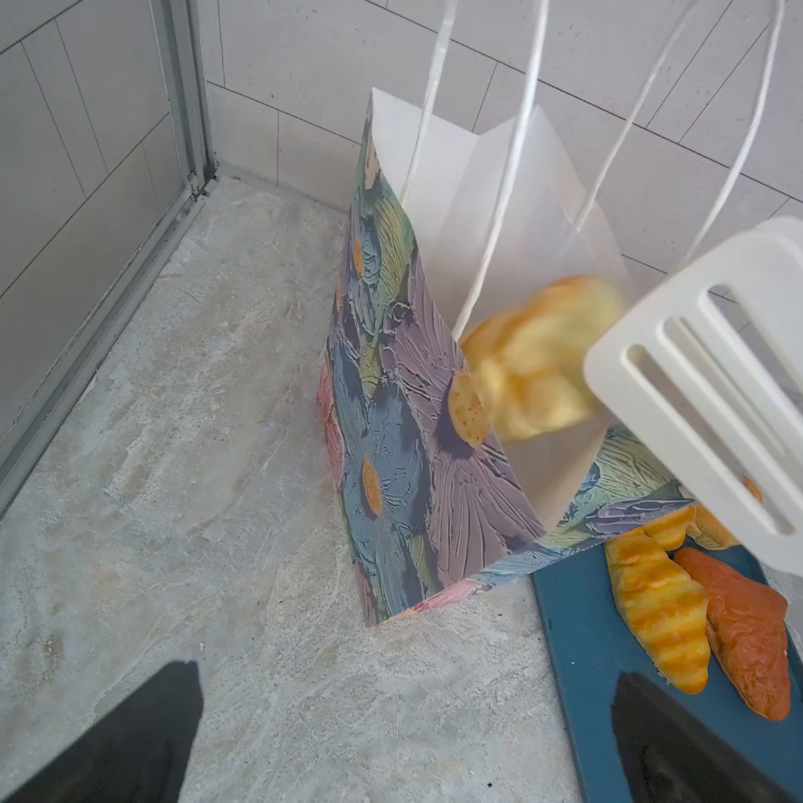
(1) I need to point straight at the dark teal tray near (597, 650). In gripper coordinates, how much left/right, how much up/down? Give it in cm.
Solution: right 17.5 cm and down 26.1 cm
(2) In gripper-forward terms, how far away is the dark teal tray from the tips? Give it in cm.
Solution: 21.4 cm
